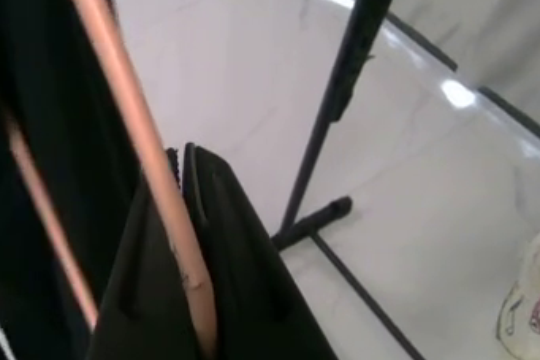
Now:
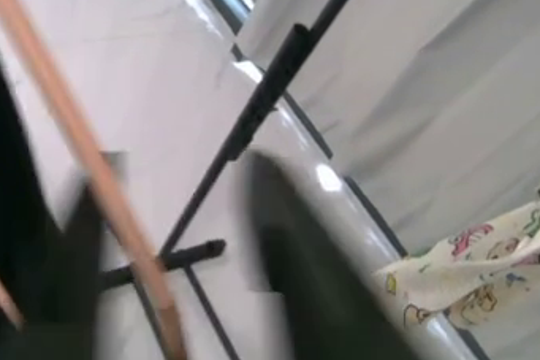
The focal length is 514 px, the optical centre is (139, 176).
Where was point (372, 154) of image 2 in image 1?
[509, 54]
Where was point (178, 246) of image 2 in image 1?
[299, 215]
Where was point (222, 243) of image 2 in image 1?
[348, 200]
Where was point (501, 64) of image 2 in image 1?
out of view
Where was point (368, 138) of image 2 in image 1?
[498, 37]
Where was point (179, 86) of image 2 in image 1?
[262, 38]
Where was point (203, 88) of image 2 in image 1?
[288, 32]
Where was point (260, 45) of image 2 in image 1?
out of view
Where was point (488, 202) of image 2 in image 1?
out of view
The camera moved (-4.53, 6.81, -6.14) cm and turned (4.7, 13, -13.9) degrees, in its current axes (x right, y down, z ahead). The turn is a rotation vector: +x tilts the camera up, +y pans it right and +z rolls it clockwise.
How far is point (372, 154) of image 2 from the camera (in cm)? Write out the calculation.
Match in image 1: (509, 54)
Lens distortion: too large to triangulate
Depth by eye ≈ 155.4 cm
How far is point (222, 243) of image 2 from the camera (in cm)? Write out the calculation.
Match in image 1: (348, 200)
Lens distortion: small
Without the rotation = (348, 200) rotated by (-4.7, -13, 13.9) degrees = (208, 273)
Shift in y = 273 − 243 = 30 px
Pixels from centre = 273 − 176 = 97 px
Depth = (focal length × move down − pixels from centre × move ahead) / shift = (514 × 6.81 − 97 × (-6.14)) / 30 = (3500.34 − (-595.58)) / 30 = 4095.92 / 30 = 136.5 cm
